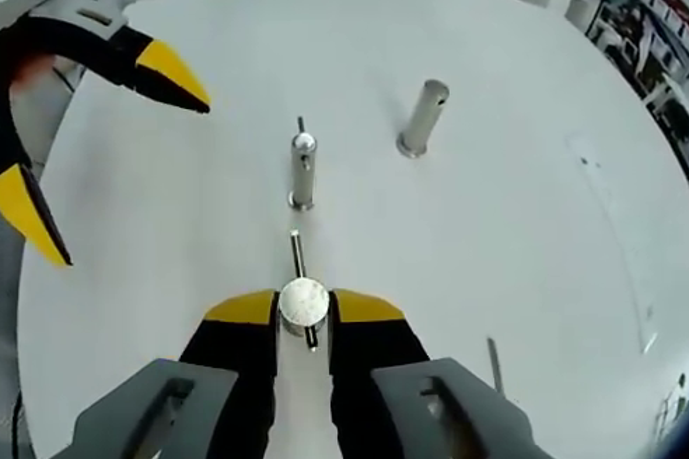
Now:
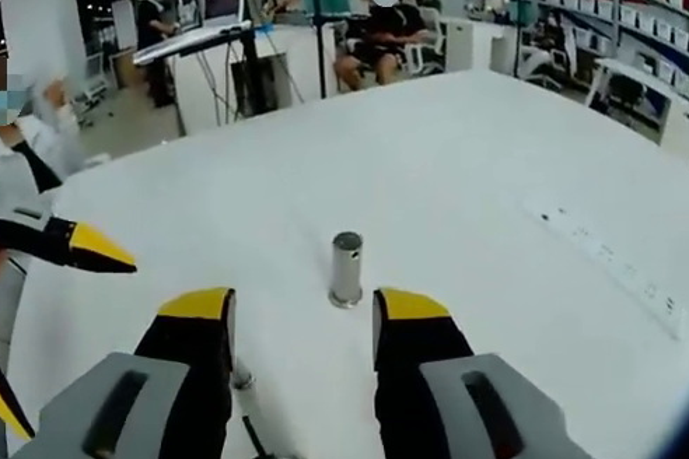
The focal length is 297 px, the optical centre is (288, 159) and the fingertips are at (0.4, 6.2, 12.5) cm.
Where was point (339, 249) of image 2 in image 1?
[427, 92]
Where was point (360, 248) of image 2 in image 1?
[446, 98]
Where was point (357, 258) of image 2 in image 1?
[441, 107]
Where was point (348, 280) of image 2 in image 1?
[420, 129]
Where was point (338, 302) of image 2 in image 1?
[404, 150]
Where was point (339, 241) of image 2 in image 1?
[429, 85]
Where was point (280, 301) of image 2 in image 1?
[349, 139]
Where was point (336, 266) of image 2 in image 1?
[416, 110]
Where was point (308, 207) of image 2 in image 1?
[384, 63]
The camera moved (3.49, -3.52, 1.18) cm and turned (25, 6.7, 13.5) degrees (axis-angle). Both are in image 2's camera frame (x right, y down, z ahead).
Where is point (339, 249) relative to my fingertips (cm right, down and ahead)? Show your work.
Match in image 1: (427, 92)
Lens distortion: too large to triangulate
Depth by eye ≈ 18.2 cm
Right of the camera ≈ 3.2 cm
Down from the camera ≈ 5.8 cm
Offset = (right, down, depth) - fingertips = (3.2, 5.8, 18.2) - (0.4, 6.2, 12.5) = (2.8, -0.4, 5.7) cm
Between the fingers? no
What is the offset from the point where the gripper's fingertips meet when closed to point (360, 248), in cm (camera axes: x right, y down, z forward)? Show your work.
Match in image 1: (446, 98)
Lens distortion: too large to triangulate
Depth by eye ≈ 17.9 cm
Right of the camera ≈ 4.6 cm
Down from the camera ≈ 5.6 cm
Offset = (right, down, depth) - fingertips = (4.6, 5.6, 17.9) - (0.4, 6.2, 12.5) = (4.2, -0.6, 5.4) cm
Between the fingers? no
